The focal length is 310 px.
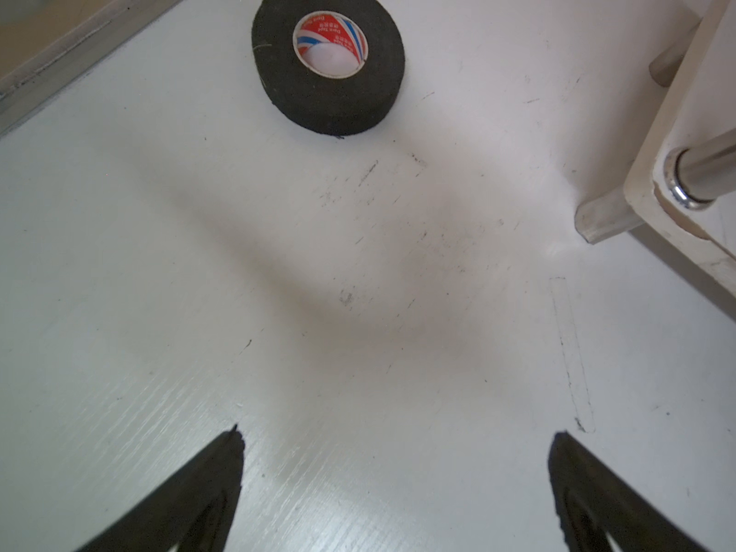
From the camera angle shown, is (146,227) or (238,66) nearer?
(146,227)

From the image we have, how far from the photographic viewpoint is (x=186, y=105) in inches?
7.35

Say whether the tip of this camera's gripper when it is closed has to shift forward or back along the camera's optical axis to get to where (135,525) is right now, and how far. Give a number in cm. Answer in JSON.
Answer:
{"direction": "back", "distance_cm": 2.9}

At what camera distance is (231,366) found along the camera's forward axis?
0.164 m

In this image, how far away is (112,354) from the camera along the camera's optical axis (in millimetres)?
160

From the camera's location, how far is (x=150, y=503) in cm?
7.1

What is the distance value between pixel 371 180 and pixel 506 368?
13.4 cm

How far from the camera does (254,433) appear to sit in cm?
15.9

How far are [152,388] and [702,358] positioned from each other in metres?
0.336

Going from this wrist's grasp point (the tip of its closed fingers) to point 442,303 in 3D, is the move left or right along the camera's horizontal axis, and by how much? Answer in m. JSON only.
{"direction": "right", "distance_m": 0.036}

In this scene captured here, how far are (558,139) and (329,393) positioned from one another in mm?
223

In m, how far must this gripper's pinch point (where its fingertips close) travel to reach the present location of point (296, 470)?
0.087

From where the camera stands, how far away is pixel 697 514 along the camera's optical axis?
0.173 m

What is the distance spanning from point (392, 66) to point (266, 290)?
0.144 m

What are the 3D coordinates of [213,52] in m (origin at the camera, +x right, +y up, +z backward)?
(-0.092, 0.126, -0.194)

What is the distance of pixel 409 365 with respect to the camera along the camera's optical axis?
17.2cm

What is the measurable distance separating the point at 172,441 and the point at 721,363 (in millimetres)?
341

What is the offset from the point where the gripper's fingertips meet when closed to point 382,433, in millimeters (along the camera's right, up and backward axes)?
(-1, -28, -70)

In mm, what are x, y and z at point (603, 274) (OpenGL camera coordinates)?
(161, 1, -195)

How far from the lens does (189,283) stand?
0.169m

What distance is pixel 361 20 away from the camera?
188mm

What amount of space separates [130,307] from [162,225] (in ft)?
0.138

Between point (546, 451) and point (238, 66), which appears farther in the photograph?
point (238, 66)

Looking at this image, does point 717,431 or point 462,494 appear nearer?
point 462,494

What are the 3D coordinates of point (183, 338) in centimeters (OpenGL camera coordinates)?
(-9.1, -2.9, -16.4)
